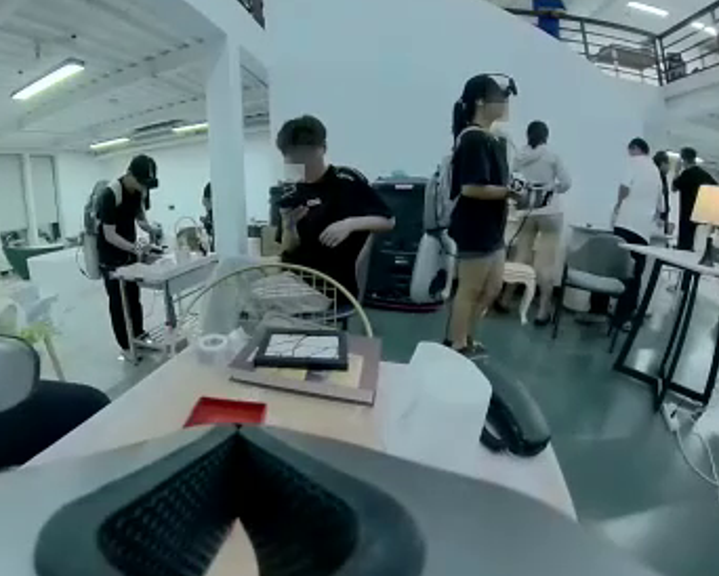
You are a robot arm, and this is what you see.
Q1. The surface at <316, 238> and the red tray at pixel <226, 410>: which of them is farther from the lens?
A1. surface at <316, 238>

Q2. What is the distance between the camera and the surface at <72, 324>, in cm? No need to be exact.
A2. 219

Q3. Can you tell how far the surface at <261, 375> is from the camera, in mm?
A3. 480

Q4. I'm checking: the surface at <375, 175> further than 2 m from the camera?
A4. yes

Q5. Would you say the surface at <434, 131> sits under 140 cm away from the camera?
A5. no

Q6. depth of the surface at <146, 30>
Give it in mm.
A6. 1779

